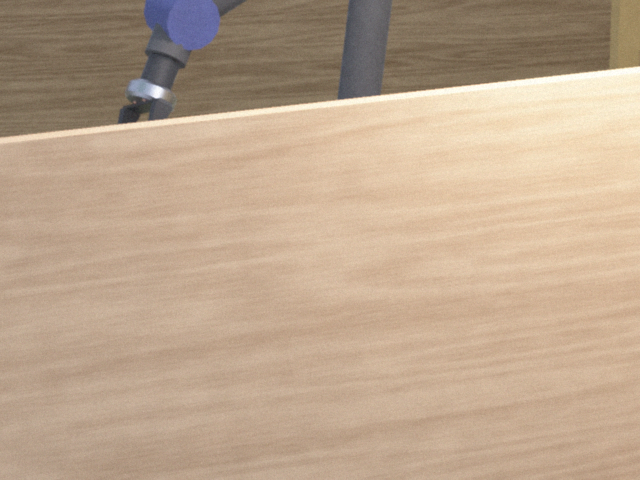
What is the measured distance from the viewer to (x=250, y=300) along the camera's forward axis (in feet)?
7.163

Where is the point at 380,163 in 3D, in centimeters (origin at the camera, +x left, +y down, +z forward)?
(-6.6, -8.4, 218.1)

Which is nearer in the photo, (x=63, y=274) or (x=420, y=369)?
(x=63, y=274)

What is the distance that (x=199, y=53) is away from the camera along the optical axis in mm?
6205

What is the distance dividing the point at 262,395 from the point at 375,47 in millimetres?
865

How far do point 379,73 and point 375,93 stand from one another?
30mm

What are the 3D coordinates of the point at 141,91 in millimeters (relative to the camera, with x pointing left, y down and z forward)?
(254, -212, 2840)

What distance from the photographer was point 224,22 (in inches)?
243.50

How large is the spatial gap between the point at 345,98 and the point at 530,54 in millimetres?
3497

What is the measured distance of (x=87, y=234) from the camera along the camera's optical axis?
6.881ft

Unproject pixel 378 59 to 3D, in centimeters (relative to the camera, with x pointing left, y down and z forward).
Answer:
(-8.7, -26.8, 295.5)

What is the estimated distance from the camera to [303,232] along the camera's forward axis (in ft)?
7.145

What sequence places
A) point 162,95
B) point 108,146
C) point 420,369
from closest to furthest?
point 108,146 < point 420,369 < point 162,95

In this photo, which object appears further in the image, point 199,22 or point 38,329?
point 199,22

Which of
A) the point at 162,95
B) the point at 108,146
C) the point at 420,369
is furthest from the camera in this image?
the point at 162,95

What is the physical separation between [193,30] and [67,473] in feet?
2.926

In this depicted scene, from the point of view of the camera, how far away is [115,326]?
2.141 meters

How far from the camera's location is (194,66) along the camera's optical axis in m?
6.216

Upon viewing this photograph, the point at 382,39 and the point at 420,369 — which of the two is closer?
the point at 420,369

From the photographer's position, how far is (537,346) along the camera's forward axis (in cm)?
232.2

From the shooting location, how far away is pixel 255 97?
20.611ft

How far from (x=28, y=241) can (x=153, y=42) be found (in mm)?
842

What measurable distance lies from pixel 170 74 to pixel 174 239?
0.775 m
